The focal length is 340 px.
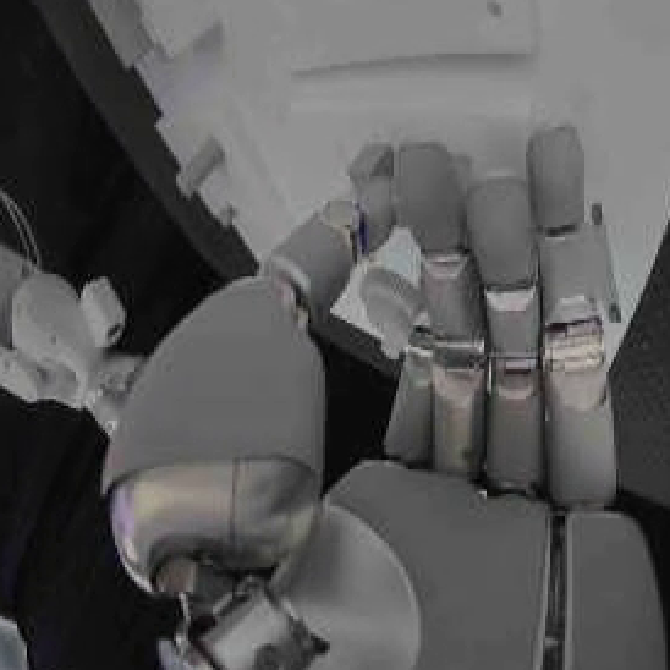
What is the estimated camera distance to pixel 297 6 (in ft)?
0.32

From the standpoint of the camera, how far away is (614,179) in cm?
7.5

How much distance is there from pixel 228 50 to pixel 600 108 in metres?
0.17

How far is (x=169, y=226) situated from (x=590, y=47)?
1.17 metres

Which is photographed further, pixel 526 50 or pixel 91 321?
pixel 91 321

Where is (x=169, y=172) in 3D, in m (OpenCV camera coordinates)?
(-0.222, -0.163, 0.384)

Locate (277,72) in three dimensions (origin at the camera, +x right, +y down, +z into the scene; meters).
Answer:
(-0.031, -0.101, 0.138)

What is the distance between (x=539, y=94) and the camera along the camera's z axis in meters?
0.07

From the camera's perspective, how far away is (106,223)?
0.89 meters

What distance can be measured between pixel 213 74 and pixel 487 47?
167 millimetres

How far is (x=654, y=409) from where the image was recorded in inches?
5.42

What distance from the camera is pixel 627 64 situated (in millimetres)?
51

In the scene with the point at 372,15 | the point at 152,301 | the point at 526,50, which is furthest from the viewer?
the point at 152,301

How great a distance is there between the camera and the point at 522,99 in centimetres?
7.9

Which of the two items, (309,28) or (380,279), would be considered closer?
(309,28)

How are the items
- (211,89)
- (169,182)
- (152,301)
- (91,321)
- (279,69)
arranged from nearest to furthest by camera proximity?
(279,69) → (211,89) → (91,321) → (169,182) → (152,301)

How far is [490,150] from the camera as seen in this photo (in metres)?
0.09

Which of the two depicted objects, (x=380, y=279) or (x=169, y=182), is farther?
(x=169, y=182)

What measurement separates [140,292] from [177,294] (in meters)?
0.13

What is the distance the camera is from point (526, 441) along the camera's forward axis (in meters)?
0.08

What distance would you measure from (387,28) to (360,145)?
0.161ft

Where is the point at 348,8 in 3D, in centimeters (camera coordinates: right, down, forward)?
(0.2, -8.6, 8.6)

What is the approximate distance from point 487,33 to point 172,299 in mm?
1202
